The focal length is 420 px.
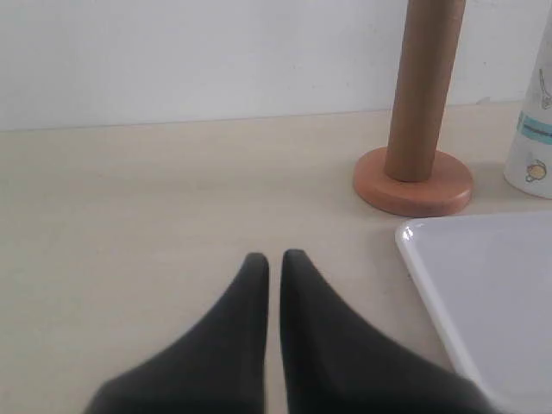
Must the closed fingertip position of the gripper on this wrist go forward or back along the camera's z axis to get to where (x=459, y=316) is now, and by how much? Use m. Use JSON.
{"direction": "forward", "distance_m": 0.211}

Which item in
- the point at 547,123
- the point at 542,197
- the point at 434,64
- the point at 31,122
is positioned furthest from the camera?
the point at 31,122

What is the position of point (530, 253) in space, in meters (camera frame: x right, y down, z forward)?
(0.233, 0.059, 0.390)

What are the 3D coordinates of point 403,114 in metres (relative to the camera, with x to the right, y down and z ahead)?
(0.133, -0.076, 0.438)

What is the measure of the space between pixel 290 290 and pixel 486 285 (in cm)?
32.0

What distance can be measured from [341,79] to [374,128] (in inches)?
3.61

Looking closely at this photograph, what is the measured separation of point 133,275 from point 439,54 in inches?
13.68

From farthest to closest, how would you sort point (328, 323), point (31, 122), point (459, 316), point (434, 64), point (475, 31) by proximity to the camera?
point (31, 122) → point (475, 31) → point (434, 64) → point (459, 316) → point (328, 323)

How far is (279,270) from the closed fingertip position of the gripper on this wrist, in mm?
269

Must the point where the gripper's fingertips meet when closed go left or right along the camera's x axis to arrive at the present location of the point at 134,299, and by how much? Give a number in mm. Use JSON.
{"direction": "left", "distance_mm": 121}

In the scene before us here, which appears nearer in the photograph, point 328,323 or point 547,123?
point 328,323

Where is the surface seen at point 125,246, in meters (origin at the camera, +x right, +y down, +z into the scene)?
(-0.148, 0.058, 0.425)

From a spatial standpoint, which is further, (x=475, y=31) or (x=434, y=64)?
(x=475, y=31)

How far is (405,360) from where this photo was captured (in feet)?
0.213

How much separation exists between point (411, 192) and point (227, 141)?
0.284m

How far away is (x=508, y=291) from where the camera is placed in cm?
35.1

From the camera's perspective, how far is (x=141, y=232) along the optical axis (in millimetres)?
443

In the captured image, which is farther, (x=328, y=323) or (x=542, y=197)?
(x=542, y=197)

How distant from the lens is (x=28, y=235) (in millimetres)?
448

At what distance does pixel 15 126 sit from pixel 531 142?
717 millimetres

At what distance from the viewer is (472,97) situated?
678mm

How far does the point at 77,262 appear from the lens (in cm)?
40.9

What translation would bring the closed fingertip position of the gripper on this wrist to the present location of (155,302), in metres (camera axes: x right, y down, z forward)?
(-0.102, 0.065, 0.240)

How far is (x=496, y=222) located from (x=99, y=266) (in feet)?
1.262

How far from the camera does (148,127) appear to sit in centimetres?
67.7

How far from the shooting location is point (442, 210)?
437 millimetres

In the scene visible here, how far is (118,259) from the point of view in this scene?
40.9cm
